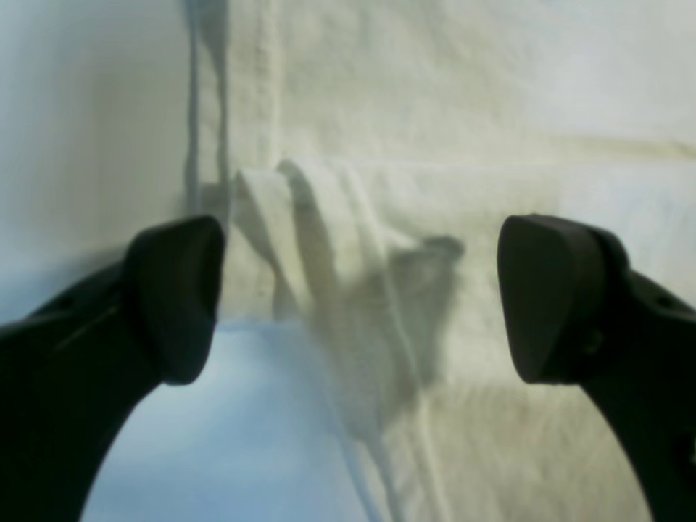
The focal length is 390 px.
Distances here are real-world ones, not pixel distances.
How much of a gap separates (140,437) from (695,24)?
29.7 centimetres

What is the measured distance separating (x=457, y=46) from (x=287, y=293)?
12.2 centimetres

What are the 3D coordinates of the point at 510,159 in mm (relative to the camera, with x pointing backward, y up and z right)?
(-156, 41, 66)

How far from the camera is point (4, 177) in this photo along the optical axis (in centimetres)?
13.0

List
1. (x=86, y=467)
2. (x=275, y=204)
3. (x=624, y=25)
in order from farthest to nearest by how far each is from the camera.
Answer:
1. (x=624, y=25)
2. (x=275, y=204)
3. (x=86, y=467)

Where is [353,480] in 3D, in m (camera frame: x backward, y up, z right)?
(-0.128, -0.072, 0.002)

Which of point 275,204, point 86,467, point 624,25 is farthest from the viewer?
point 624,25

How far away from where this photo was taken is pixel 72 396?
6.3 centimetres

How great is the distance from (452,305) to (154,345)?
0.098 meters

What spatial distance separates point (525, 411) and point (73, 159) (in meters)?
0.177

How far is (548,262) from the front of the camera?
0.255ft

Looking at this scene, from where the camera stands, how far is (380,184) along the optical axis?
0.138 m

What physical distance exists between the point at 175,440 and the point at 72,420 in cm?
6.9

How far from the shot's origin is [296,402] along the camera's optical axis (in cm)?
12.9

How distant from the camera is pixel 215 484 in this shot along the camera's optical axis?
0.124 metres

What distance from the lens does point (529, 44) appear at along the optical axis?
0.167 meters

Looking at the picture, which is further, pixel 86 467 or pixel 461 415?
pixel 461 415

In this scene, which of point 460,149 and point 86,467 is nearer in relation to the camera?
point 86,467

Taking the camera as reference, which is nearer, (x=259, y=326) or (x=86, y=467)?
(x=86, y=467)

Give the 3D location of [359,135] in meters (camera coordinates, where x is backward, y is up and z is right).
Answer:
(-0.150, 0.047, 0.005)

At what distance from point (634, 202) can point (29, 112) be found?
0.743ft

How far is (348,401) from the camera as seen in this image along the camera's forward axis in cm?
13.1

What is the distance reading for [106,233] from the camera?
0.131 m
